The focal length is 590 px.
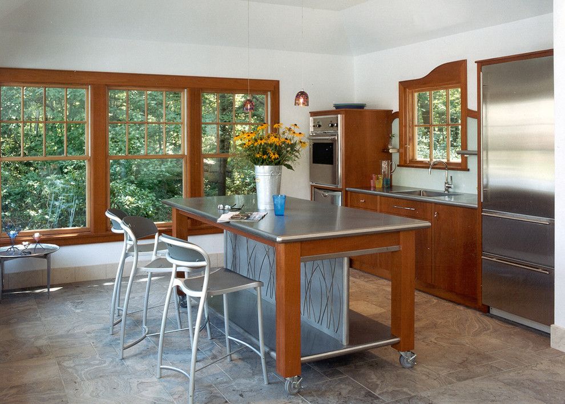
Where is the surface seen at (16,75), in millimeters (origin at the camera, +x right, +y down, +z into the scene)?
(-2701, -1285, 5977)

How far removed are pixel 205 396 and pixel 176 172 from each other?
12.8 ft

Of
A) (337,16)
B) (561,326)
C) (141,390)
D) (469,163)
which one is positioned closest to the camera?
(141,390)

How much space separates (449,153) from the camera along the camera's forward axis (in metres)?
6.35

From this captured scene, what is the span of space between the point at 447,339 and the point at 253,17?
4.17 metres

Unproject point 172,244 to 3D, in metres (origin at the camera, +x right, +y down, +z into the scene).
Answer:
(-0.67, 0.26, 3.58)

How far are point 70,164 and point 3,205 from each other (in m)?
0.80

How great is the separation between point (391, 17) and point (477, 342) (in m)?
3.77

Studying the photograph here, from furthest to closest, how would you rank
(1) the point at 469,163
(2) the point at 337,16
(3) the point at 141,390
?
(2) the point at 337,16 → (1) the point at 469,163 → (3) the point at 141,390

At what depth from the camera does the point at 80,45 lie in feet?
20.5

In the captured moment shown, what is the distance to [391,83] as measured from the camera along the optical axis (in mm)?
7141

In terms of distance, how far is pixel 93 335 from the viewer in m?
4.63

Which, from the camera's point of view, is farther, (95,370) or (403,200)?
(403,200)

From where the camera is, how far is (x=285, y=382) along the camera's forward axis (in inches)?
144

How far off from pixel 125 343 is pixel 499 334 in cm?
288

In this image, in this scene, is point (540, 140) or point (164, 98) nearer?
point (540, 140)

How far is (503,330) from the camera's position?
4656 millimetres

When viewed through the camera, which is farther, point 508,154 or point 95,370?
point 508,154

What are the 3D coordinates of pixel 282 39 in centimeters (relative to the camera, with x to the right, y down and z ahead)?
(0, -199, 716)

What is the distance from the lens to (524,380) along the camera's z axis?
3.70m

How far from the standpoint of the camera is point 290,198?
5.43 metres

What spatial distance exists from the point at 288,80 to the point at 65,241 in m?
3.31

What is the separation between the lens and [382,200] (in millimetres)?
6359
